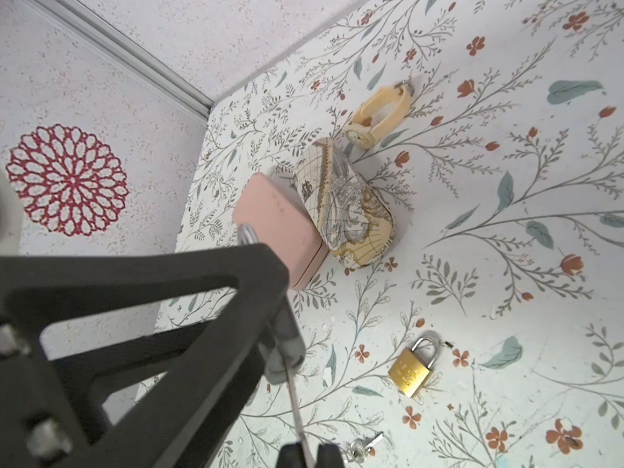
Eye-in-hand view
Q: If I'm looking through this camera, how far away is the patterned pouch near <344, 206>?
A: The camera is 32.0cm from the patterned pouch near <344, 206>.
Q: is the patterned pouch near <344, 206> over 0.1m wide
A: Nope
